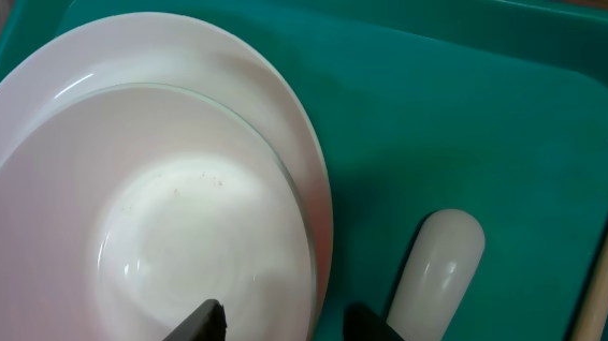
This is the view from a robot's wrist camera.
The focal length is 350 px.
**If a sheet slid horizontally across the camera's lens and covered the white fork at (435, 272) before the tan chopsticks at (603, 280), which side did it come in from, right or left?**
Left.

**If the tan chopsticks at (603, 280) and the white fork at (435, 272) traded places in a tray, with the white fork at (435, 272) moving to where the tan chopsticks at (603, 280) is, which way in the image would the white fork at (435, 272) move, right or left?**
Right.

